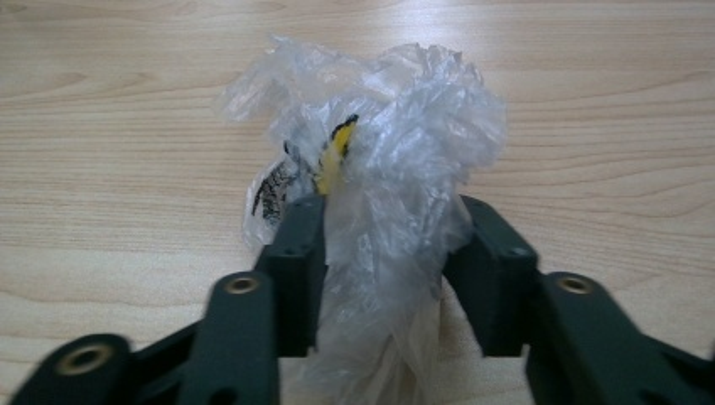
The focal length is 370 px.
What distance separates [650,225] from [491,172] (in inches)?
2.20

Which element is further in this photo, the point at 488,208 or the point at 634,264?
the point at 634,264

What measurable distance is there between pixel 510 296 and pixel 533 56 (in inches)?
5.80

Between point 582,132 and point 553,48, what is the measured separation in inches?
2.11

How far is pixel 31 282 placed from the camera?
0.13 m

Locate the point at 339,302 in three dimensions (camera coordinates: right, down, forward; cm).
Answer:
(-0.4, 2.4, 8.8)

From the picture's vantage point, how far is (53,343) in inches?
4.67

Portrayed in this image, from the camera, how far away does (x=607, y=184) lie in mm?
136

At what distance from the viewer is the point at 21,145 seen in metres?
0.17

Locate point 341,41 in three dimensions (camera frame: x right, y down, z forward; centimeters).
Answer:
(-0.8, -8.3, 18.9)

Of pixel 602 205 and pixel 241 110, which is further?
pixel 241 110

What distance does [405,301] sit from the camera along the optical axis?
0.09m

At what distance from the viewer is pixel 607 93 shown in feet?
0.52

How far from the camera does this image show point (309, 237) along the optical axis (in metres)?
0.08

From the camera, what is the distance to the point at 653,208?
0.13 metres

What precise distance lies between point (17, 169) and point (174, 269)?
0.311ft

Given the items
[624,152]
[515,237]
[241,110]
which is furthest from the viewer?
[241,110]
